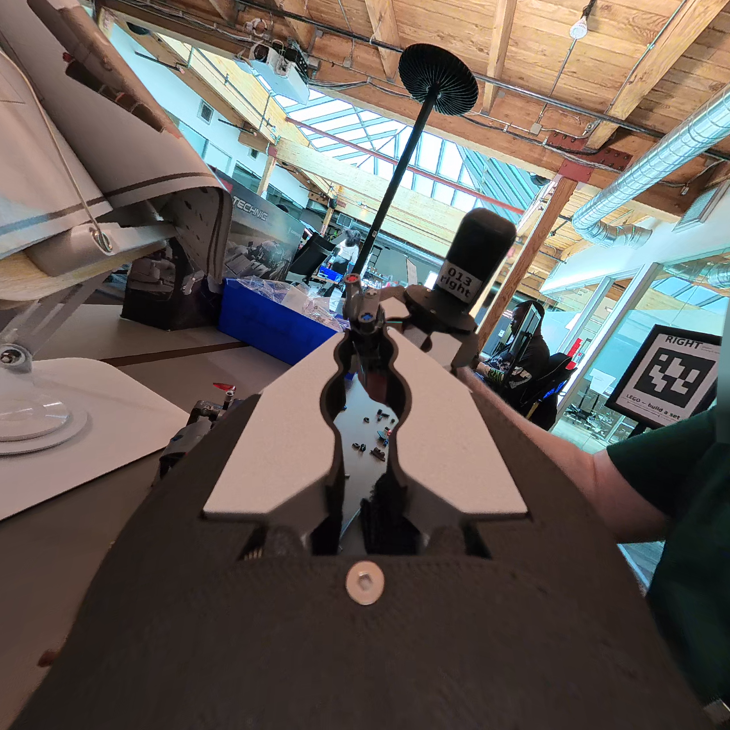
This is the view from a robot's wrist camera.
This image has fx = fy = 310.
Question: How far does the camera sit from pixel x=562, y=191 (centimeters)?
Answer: 360.4

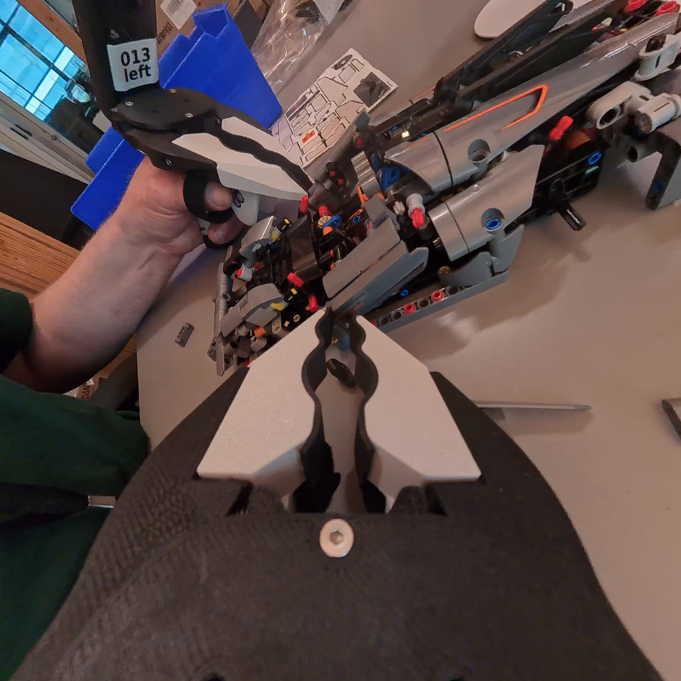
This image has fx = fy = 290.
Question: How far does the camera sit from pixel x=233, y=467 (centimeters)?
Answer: 6.4

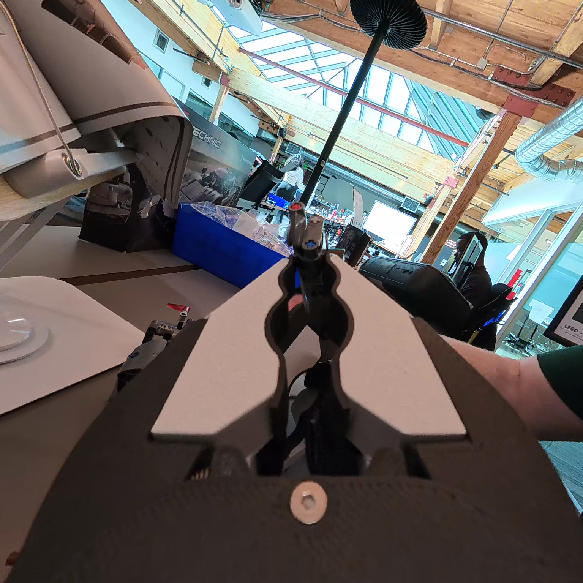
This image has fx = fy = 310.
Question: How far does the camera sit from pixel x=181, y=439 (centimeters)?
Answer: 6.4

